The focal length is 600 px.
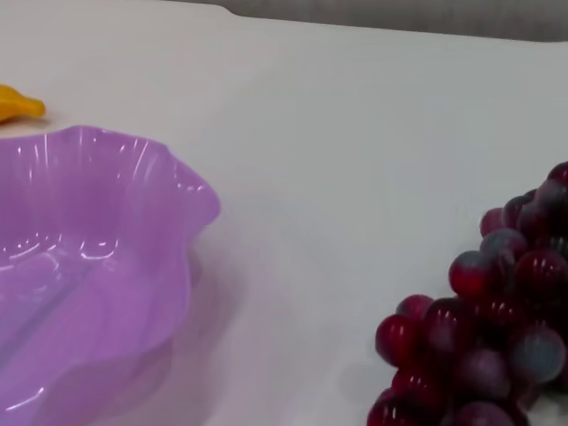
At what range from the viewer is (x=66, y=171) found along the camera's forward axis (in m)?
0.337

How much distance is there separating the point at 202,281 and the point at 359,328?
0.086 m

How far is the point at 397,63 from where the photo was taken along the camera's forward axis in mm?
484

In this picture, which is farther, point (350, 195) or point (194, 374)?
point (350, 195)

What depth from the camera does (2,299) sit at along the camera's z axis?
1.036ft

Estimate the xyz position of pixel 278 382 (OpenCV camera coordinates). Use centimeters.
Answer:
(-0.2, 6.9, 24.7)

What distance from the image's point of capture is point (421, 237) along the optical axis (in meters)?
0.307

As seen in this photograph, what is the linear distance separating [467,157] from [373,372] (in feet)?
0.552

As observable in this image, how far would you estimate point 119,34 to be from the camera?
63.8 cm

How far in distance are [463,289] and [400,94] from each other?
0.245m

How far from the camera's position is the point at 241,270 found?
30.8 cm

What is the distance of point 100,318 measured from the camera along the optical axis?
295 millimetres

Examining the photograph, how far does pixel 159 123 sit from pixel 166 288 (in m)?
0.207

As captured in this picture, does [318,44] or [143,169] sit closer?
[143,169]

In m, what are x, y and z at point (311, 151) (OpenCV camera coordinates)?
(0.018, -0.040, 0.392)

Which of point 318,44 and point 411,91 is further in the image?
point 318,44

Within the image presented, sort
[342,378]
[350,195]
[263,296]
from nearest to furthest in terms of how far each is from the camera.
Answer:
[342,378]
[263,296]
[350,195]

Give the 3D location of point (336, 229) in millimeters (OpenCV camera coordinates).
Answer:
(28, 9, 323)

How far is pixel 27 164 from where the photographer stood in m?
0.339

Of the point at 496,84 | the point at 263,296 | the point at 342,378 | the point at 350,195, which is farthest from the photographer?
the point at 496,84

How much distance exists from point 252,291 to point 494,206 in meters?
0.136

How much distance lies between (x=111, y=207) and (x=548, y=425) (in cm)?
23.5

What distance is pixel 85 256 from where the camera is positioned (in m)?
0.333
